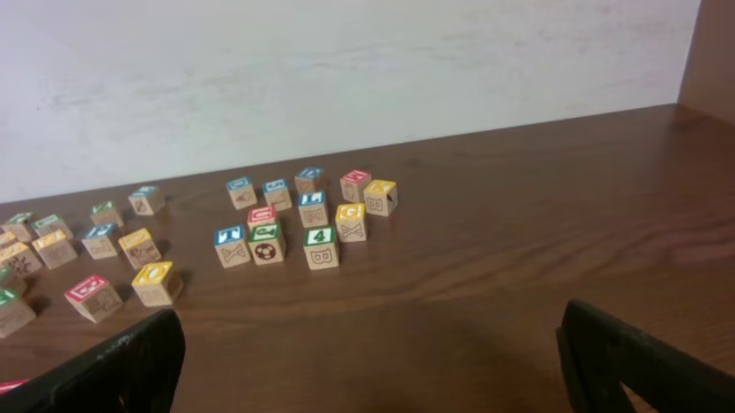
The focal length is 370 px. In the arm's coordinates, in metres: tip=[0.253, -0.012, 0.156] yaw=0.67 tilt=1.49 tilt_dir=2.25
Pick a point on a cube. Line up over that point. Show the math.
Cube: at (319, 244)
Going straight down, the gripper lands: below the picture
Gap right in the picture ~ -0.062 m
Gap up in the picture ~ 0.231 m
Picture right, in the arm's axes = (cos(yaw), sin(yaw)) = (cos(0.67), sin(0.67)) = (0.784, 0.621)
Picture up, in the arm's axes = (-sin(yaw), cos(yaw)) = (-0.621, 0.784)
Move = gap right * picture right + gap up * picture up = -0.062 * (0.784, 0.621) + 0.231 * (-0.621, 0.784) = (-0.192, 0.143) m
Goal = tip + move = (0.253, -0.012) + (-0.192, 0.143) = (0.061, 0.131) m
Length of the move = sqrt((-0.192)**2 + 0.143**2) = 0.239 m
Lined up to begin with (within 0.02 m)? 0.239 >= 0.02, so no
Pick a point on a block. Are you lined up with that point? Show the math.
Block: at (93, 297)
Going straight down, the gripper lands: below the picture
Gap right in the picture ~ -0.271 m
Gap up in the picture ~ 0.189 m
Picture right, in the arm's axes = (cos(yaw), sin(yaw)) = (cos(0.67), sin(0.67)) = (0.784, 0.621)
Picture up, in the arm's axes = (-sin(yaw), cos(yaw)) = (-0.621, 0.784)
Move = gap right * picture right + gap up * picture up = -0.271 * (0.784, 0.621) + 0.189 * (-0.621, 0.784) = (-0.330, -0.020) m
Goal = tip + move = (0.253, -0.012) + (-0.330, -0.020) = (-0.077, -0.032) m
Length of the move = sqrt((-0.330)**2 + (-0.020)**2) = 0.331 m
Lined up (within 0.02 m)? 0.331 >= 0.02, so no
